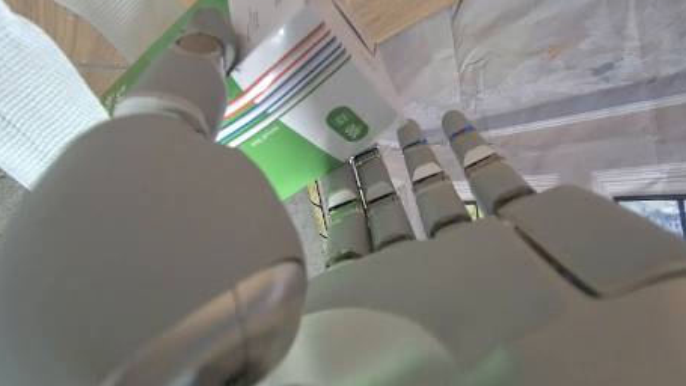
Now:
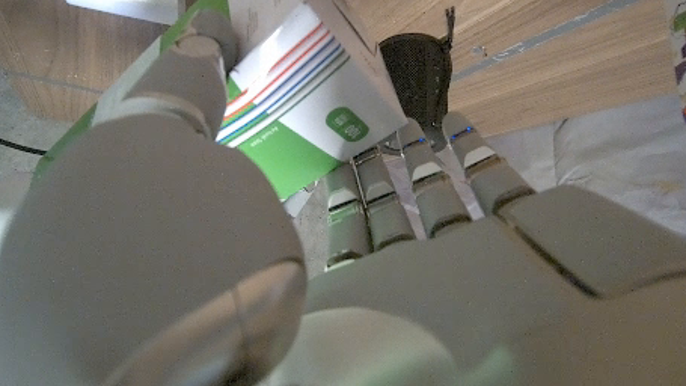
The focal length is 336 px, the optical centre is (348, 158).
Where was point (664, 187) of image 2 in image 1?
[551, 51]
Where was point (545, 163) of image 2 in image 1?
[445, 53]
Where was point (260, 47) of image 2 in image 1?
moved
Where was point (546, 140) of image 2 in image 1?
[444, 28]
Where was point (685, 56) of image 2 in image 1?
out of view
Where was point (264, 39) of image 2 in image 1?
moved
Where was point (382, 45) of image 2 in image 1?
out of view
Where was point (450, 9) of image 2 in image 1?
out of view
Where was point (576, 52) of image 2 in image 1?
out of view
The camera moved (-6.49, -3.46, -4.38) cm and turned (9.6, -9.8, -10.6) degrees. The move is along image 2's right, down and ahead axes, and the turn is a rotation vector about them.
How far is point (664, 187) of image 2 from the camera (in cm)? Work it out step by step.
Match in image 1: (551, 51)
Lens distortion: small, but non-square pixels can throw off triangulation
Estimated depth: about 43.6 cm
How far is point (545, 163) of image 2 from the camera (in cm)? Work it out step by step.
Match in image 1: (445, 53)
Lens distortion: small, but non-square pixels can throw off triangulation
Estimated depth: about 56.6 cm
